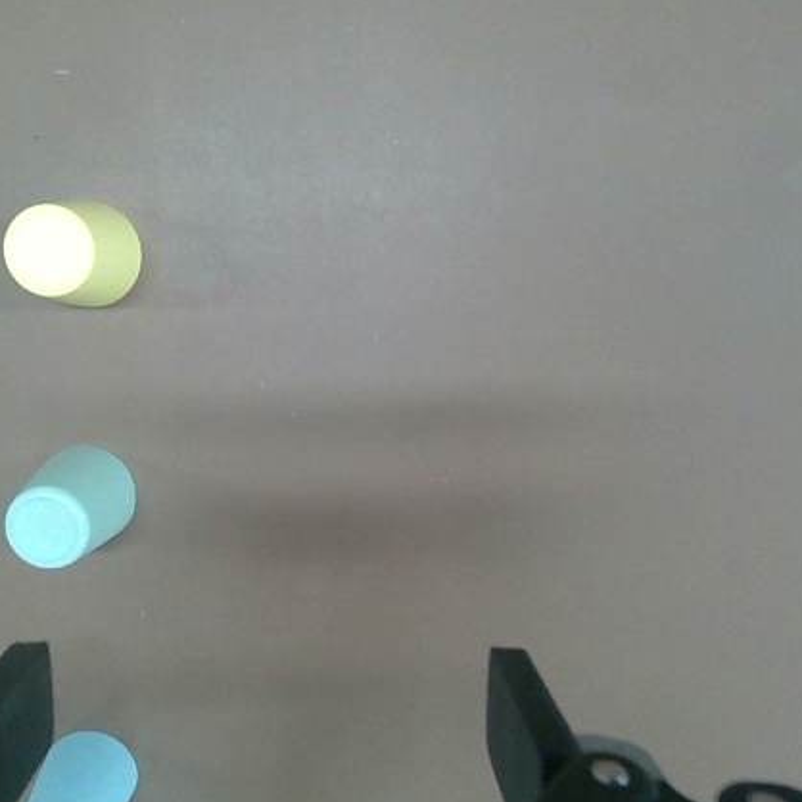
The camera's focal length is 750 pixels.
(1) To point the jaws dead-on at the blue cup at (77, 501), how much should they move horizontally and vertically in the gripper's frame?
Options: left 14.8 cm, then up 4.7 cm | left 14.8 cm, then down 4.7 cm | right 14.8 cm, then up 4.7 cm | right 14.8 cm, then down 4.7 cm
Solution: left 14.8 cm, then down 4.7 cm
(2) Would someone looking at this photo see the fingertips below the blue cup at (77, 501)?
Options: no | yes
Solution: yes
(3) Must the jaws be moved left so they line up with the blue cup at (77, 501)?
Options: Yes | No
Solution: Yes
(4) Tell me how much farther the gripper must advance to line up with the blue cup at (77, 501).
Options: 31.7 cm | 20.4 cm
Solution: 31.7 cm
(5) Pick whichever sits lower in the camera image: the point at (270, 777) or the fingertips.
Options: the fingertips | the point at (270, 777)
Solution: the point at (270, 777)
